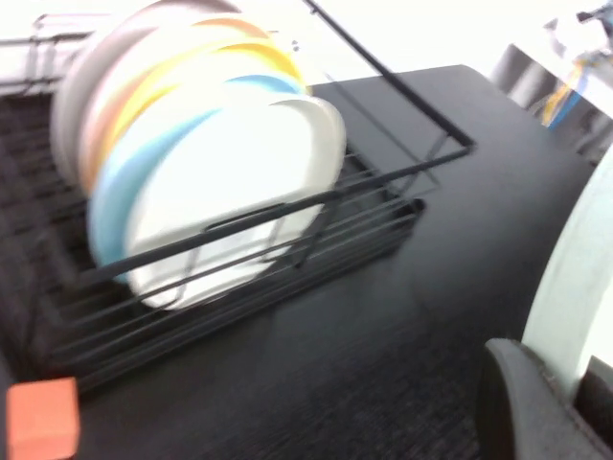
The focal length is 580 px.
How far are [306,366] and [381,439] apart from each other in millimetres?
82

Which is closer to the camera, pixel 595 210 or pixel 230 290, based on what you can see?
pixel 595 210

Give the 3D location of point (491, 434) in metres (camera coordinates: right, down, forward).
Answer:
(0.034, 0.035, 0.104)

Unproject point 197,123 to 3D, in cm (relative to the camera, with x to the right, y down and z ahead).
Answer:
(-6.6, -7.3, 36.6)

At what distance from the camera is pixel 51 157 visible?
537 millimetres

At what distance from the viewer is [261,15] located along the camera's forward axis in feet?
2.266

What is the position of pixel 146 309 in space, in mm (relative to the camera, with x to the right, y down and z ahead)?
(-117, 53, 434)

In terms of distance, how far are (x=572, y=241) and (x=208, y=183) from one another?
0.321 metres

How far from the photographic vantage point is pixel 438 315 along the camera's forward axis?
578mm

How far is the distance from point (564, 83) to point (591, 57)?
3.18 inches

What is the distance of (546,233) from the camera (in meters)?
0.755

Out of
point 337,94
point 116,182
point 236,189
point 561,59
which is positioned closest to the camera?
point 116,182

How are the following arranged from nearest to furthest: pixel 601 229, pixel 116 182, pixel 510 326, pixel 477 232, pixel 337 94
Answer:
pixel 601 229, pixel 116 182, pixel 510 326, pixel 477 232, pixel 337 94

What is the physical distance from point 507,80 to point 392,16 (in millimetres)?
518

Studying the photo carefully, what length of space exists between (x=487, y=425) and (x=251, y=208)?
0.352m

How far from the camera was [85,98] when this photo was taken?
1.364 ft

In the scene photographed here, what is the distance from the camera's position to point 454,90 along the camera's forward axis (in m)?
0.972

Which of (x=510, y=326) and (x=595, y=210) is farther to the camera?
(x=510, y=326)

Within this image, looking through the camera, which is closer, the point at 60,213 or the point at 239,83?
the point at 239,83

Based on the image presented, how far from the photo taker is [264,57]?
0.429 meters

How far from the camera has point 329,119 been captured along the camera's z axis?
0.433 metres

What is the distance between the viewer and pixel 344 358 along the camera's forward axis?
1.639 ft

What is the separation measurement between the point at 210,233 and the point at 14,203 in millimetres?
218
